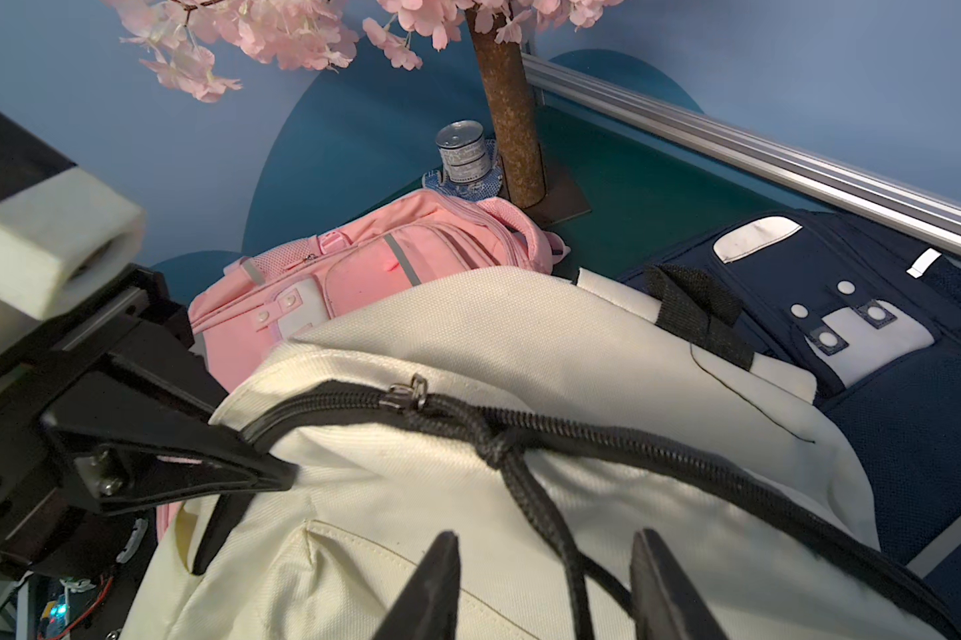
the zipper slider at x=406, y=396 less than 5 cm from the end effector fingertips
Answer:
No
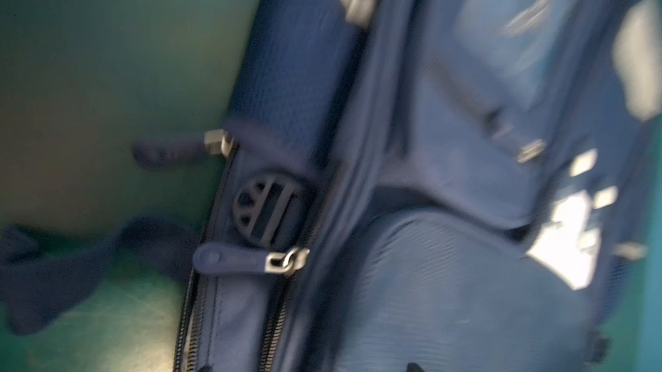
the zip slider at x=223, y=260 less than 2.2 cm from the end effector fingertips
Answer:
No
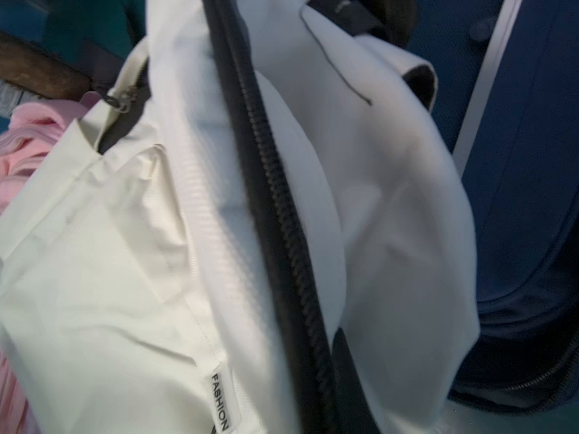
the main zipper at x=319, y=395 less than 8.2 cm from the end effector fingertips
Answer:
Yes
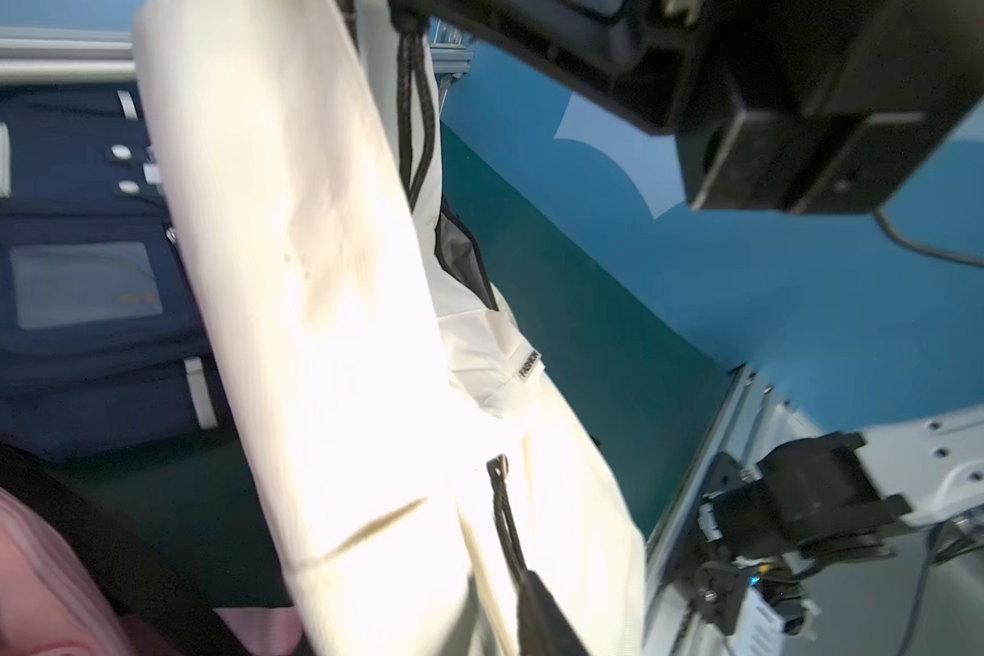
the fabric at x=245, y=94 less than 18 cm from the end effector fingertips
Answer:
Yes
